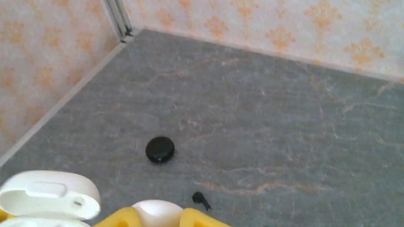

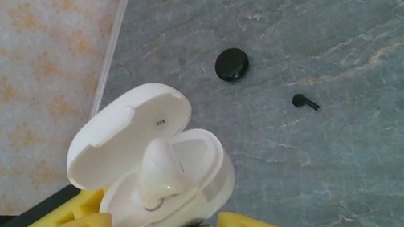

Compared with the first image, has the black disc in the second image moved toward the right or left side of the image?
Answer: right
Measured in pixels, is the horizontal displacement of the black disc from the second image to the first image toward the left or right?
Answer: left
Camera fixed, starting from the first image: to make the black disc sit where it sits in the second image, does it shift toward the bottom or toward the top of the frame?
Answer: toward the top
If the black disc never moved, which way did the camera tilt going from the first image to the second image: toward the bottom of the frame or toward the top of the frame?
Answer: toward the bottom of the frame
